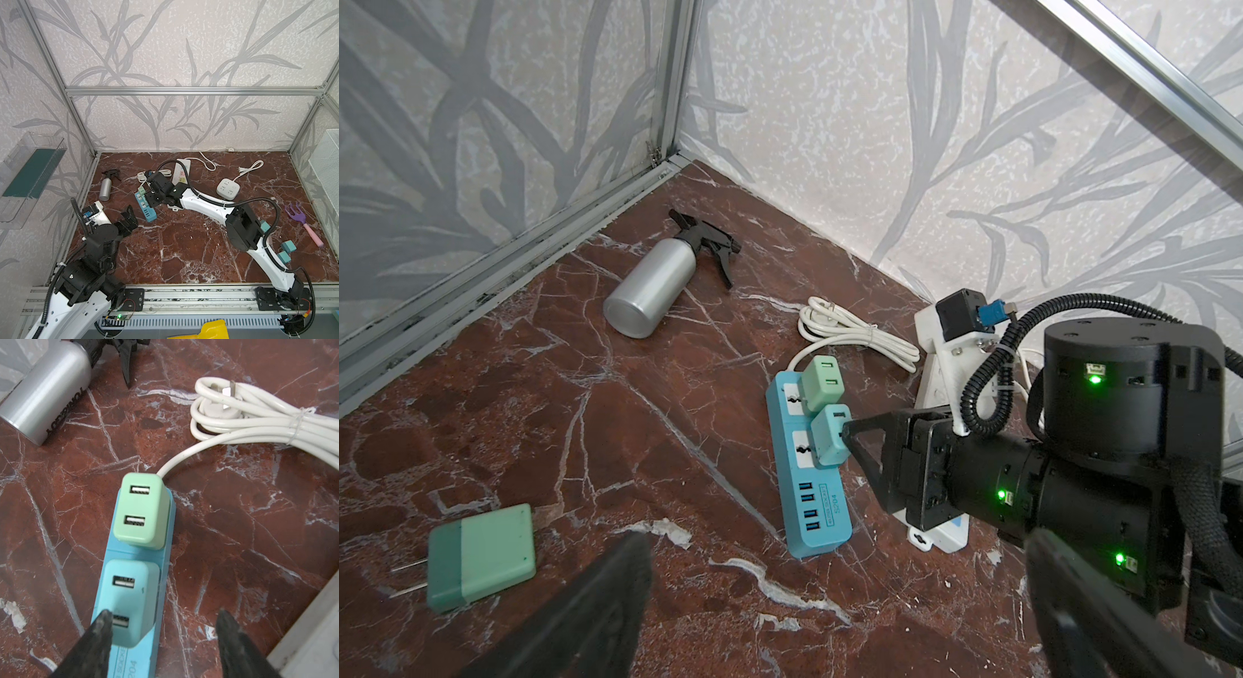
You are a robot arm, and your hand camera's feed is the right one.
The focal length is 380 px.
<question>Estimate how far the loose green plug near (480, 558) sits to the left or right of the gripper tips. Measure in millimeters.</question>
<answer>209 mm left</answer>
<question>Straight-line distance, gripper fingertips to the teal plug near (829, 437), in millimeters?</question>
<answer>237 mm</answer>
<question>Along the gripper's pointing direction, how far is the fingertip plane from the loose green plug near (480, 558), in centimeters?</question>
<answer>8.7 cm</answer>
